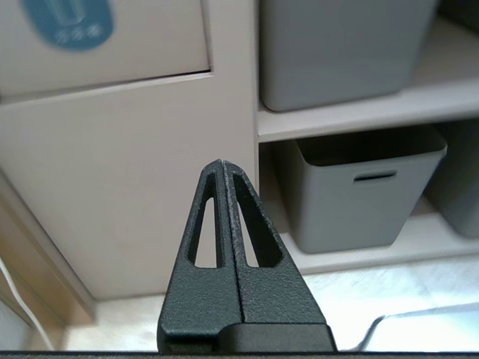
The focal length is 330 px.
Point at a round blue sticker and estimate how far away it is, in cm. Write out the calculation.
Pixel: (73, 24)
Edge pixels: (34, 25), (113, 25)
Size in the image = 113 - 34 = 79 px
Actual size ≈ 9.2 cm
Distance from the camera = focal length * actual size / size in the image = 330 * 9.2 / 79 = 38.4 cm
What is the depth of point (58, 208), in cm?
57.8
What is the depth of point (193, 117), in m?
0.471
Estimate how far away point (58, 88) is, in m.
0.446
